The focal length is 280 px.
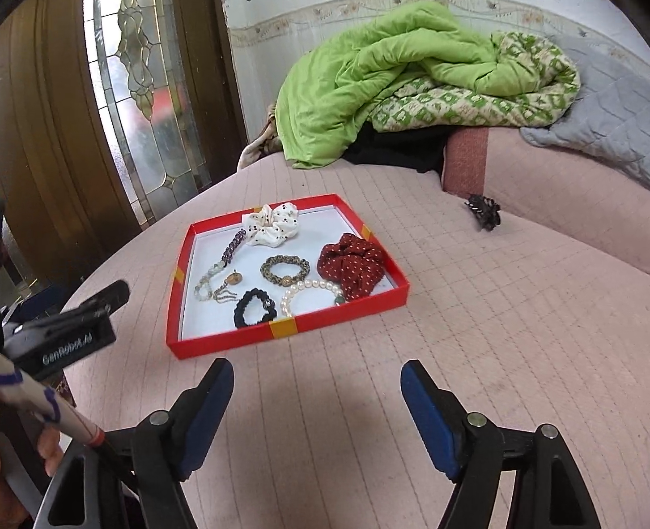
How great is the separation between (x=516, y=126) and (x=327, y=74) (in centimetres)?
48.4

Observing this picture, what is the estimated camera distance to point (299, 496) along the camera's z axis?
0.485 feet

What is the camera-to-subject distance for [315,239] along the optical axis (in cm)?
40.9

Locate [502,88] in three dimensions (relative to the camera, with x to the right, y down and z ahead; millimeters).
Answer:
(385, -393, 412)

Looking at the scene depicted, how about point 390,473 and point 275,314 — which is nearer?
point 390,473

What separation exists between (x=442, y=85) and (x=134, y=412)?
847 millimetres

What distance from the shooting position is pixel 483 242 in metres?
0.395

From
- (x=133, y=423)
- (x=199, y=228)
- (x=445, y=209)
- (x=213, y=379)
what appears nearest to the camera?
(x=213, y=379)

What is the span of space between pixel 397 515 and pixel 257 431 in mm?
133

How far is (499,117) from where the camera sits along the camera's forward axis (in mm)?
447

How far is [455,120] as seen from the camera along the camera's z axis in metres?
0.507

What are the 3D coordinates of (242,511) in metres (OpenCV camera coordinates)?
(-0.061, 0.182, 0.135)

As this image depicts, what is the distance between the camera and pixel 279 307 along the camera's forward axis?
0.301 m

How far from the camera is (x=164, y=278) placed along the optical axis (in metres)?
0.369

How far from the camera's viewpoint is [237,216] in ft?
1.487

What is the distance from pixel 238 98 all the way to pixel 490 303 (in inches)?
45.97

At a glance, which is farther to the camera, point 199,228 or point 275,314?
point 199,228

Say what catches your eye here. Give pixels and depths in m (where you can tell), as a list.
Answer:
- red tray [214, 339]: 0.246 m
- pale bead strand [204, 285]
- small pendant [235, 278]: 0.333 m
- gold-brown bracelet [285, 269]
- red dotted scrunchie [351, 265]: 0.301 m
- black hair tie [255, 314]
